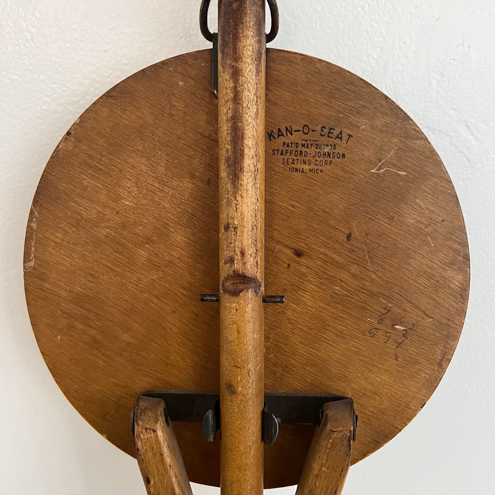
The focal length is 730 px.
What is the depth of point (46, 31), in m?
0.40
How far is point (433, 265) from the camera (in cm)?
36.8
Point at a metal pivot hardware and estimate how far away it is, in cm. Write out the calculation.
Pixel: (271, 411)
Endpoints: (132, 411), (356, 415)
Size in the image = sqrt((356 - 132)^2 + (415 - 411)^2) = 224 px
Actual size ≈ 11.4 cm
Depth = focal length * actual size / size in the image = 730 * 11.4 / 224 = 37.2 cm
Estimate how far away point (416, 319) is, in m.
0.37
